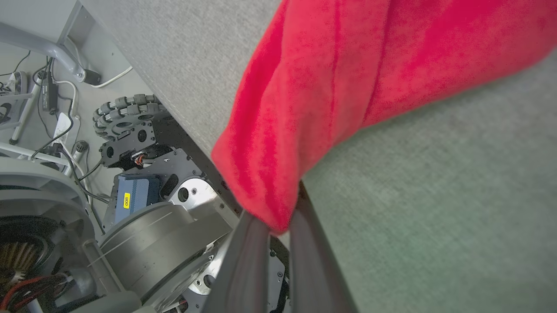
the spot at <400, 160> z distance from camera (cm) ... 9.3
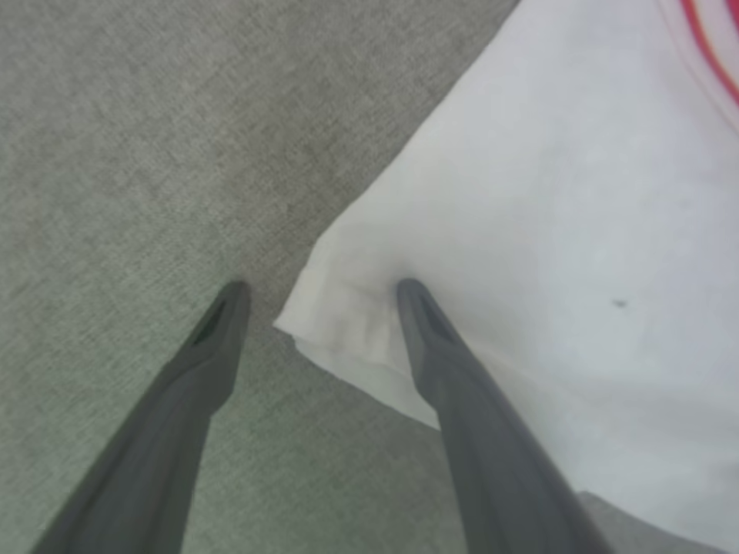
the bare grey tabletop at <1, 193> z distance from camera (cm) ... 9.0
